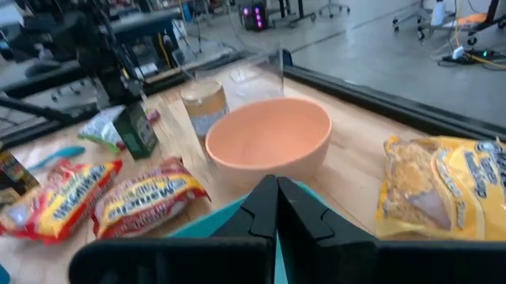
[request] Suppose the packet at pixel (150,197) leans over sideways onto the yellow ramen pack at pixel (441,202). Which side of the packet at pixel (150,197) should be propped, right or left, camera's view?
[reply] right
[request] Along the camera's left-right direction, which way would the packet at pixel (150,197) have to move to get closer to the yellow ramen pack: right or left?
[reply] right
